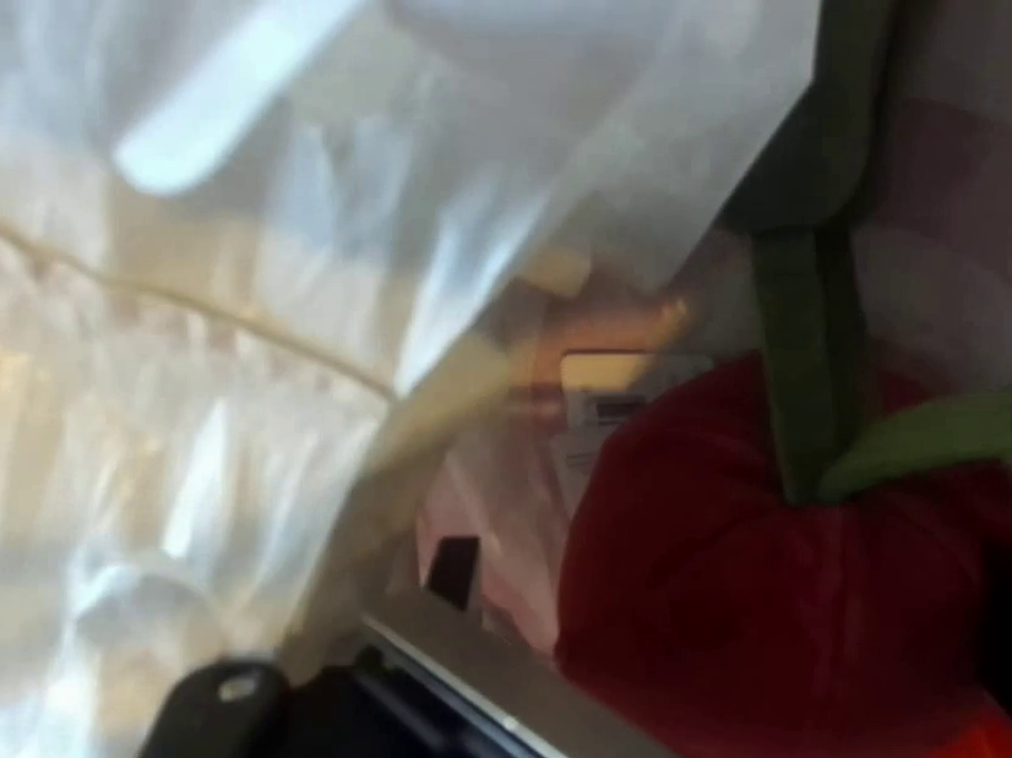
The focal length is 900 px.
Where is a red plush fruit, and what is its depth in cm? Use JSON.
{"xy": [794, 574], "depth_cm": 14.6}
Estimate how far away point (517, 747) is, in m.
0.087
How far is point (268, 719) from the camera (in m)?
0.099
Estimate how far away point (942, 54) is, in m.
0.145
